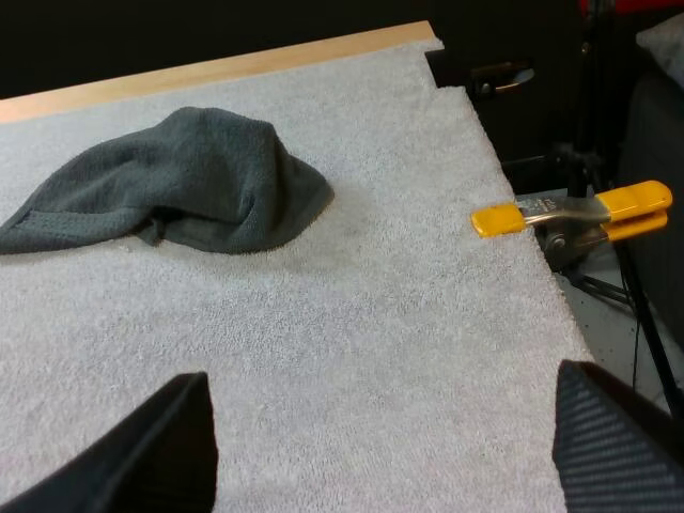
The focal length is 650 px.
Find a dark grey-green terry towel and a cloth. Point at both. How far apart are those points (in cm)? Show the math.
Dark grey-green terry towel: pixel (207, 181), depth ≈ 46.1 cm
Cloth: pixel (381, 355), depth ≈ 38.8 cm
Difference across the image ≈ 16.4 cm
Depth difference = 46.1 - 38.8 = 7.3 cm
Distance = √(difference across the image² + depth difference²) = √(16.4² + 7.3²) = 18.0 cm
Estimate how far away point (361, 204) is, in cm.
48.3
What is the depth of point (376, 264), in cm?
44.0
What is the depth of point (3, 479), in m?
0.350
